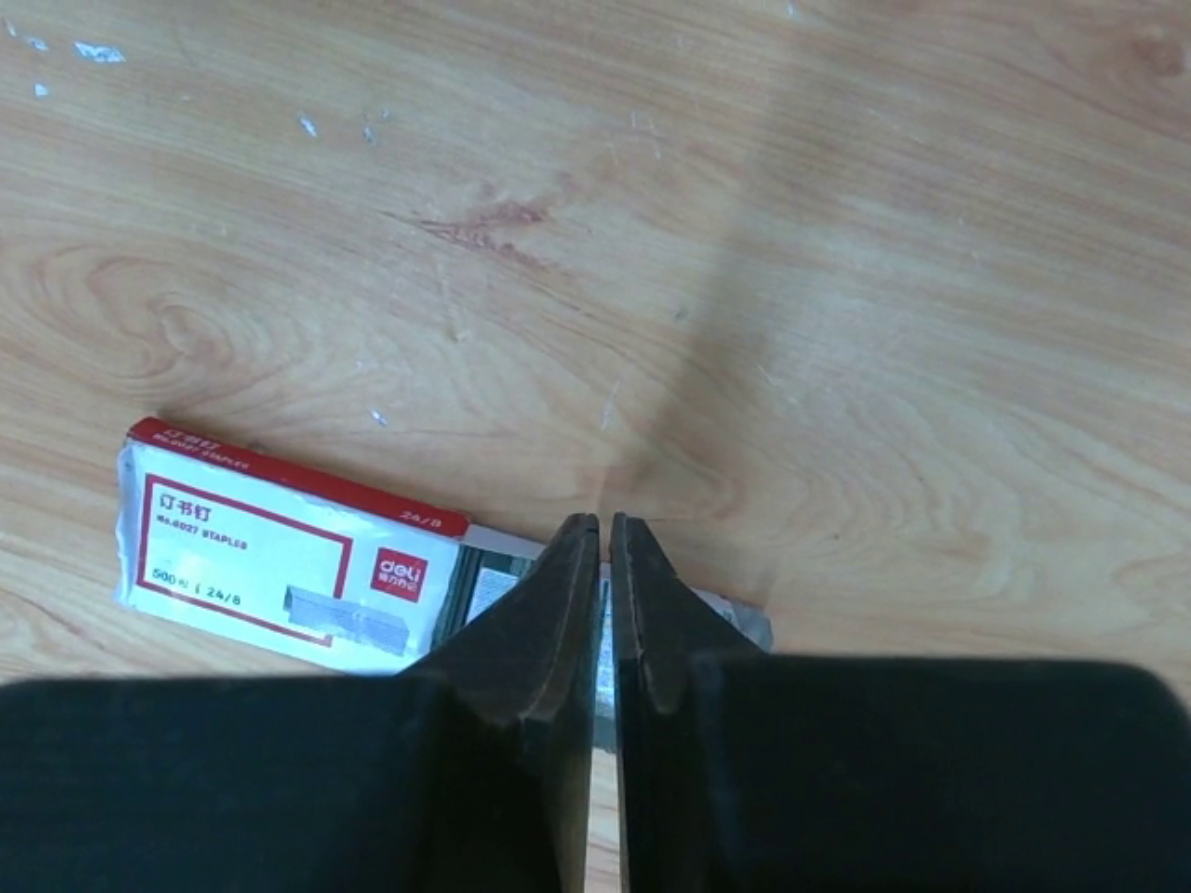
1. I'd like the real length of the red-and-white box, please. I need it in centimeters.
Approximately 6.6 cm.
2. what is distance of the red-and-white box to the camera
I need it in centimeters.
Close to 15.7 cm.
